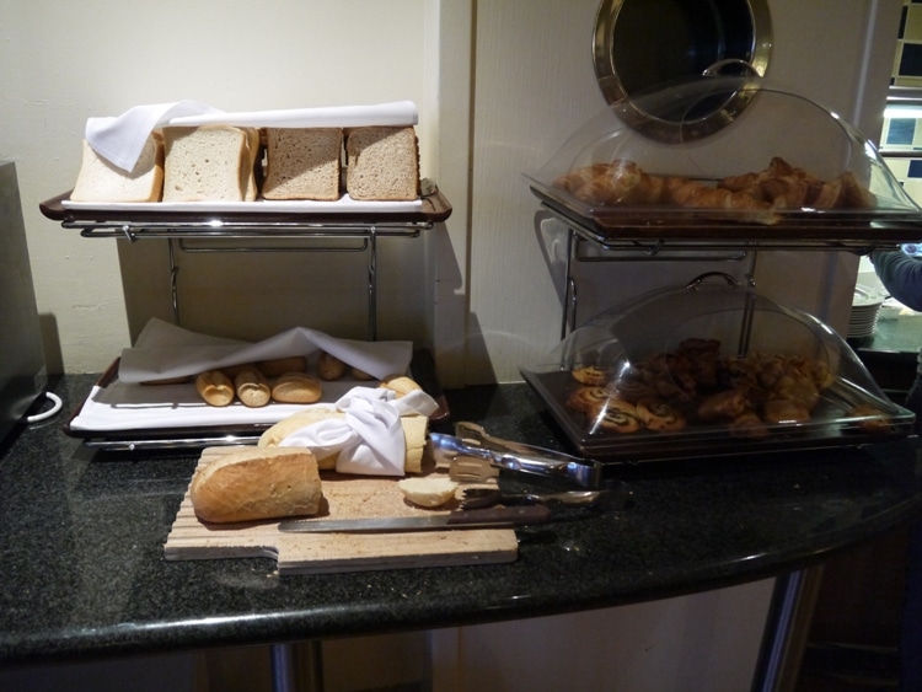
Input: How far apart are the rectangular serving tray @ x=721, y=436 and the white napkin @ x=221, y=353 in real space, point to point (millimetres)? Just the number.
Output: 695
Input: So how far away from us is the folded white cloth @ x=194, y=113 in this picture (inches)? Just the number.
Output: 57.1
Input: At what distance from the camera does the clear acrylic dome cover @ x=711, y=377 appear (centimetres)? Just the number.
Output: 150.5
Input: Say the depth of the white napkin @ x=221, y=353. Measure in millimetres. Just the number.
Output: 1555
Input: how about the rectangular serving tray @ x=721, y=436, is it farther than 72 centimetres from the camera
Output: yes
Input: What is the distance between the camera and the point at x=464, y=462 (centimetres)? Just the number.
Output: 136.6
